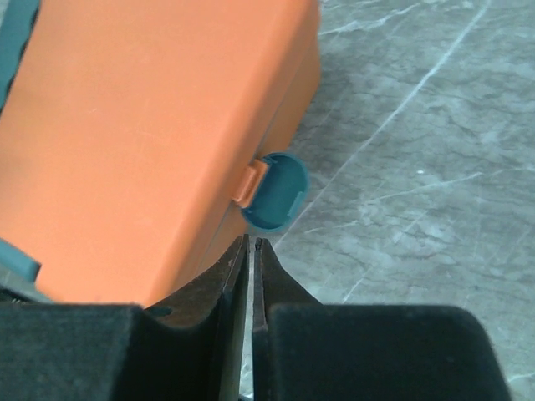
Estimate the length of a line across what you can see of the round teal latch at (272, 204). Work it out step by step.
Real size: about 4.8 cm
Edge pixels: (262, 231), (292, 155)
Size in the image = sqrt((292 - 262)^2 + (231 - 155)^2) = 82 px
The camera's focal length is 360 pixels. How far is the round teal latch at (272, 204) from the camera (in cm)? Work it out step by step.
Depth = focal length * real size / size in the image = 360 * 4.8 / 82 = 21.1 cm
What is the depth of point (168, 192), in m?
0.176
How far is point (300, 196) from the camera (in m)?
0.211
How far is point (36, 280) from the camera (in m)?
0.195
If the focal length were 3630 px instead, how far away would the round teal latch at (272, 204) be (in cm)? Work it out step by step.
Depth = focal length * real size / size in the image = 3630 * 4.8 / 82 = 212.5 cm
